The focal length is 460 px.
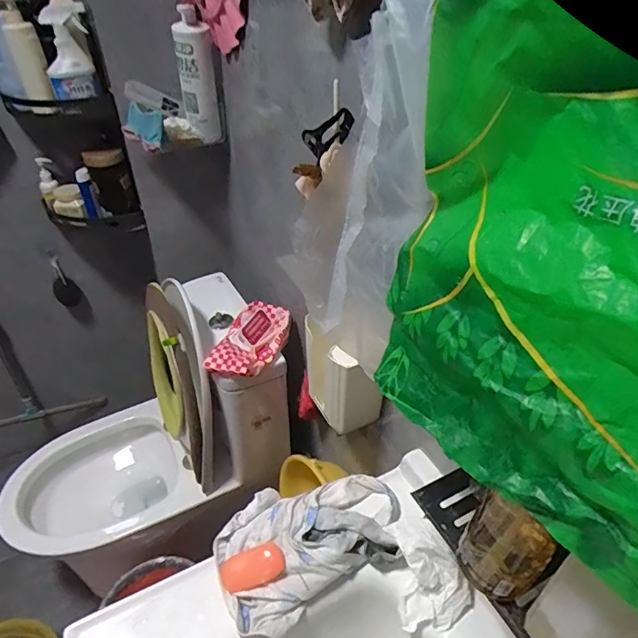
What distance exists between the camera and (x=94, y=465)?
1227 millimetres

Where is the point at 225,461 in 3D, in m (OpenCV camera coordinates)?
(-0.213, 0.326, 1.053)

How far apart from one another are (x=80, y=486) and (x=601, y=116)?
1.317 meters

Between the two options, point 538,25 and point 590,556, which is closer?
point 538,25

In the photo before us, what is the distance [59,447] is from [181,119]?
0.854 meters

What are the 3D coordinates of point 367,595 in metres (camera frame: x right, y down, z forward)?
(0.061, 0.351, 0.576)

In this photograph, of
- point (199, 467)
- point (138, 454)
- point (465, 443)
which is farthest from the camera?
point (138, 454)

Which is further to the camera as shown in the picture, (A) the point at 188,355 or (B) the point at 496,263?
(A) the point at 188,355

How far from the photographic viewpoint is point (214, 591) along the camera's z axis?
54.8 centimetres

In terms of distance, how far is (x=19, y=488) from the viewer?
108.7cm

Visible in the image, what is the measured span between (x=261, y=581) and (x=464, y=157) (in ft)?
1.683

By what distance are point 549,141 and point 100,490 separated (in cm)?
130.1

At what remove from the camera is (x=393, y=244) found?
1.027ft

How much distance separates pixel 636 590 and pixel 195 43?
1.109 meters

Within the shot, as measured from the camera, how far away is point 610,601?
0.302 meters

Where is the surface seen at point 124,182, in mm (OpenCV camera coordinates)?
(-465, -327, 1125)

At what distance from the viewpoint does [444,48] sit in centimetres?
23.8

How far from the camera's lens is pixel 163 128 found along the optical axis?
3.401ft

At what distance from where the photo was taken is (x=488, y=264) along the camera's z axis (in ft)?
0.784

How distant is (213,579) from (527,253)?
0.535 m

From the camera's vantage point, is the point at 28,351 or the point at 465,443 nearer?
the point at 465,443

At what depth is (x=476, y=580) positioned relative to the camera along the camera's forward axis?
1.373 feet

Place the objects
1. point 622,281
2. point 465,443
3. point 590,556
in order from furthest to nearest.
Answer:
point 465,443 > point 590,556 > point 622,281
